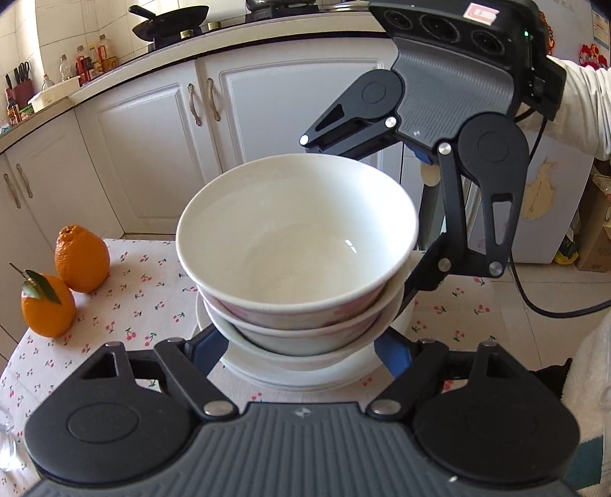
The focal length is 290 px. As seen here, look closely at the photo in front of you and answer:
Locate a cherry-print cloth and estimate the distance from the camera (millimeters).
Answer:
(145, 306), 284 millimeters

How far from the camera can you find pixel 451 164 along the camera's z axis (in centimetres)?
12.6

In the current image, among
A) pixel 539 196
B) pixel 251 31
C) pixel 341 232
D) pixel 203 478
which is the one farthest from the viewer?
pixel 539 196

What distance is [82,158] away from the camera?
2.850ft

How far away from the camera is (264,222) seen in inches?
6.10

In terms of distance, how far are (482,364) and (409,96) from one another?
146mm

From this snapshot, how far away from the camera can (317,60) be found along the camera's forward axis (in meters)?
0.617

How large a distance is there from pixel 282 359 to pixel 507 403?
82mm

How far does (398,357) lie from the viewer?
11.0cm

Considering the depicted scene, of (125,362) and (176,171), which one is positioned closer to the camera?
(125,362)

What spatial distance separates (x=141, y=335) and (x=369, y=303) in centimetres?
25.6

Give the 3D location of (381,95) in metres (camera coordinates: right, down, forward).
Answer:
(0.049, -0.100, 0.151)

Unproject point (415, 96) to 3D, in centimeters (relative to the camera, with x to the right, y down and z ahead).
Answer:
(6.6, -9.4, 13.8)

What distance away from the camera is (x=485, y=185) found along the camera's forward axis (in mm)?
114

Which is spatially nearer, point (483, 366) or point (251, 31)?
point (483, 366)

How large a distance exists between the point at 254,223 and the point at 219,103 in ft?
2.504

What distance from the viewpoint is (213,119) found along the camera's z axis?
77.5 centimetres

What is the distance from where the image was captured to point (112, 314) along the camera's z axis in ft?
0.908
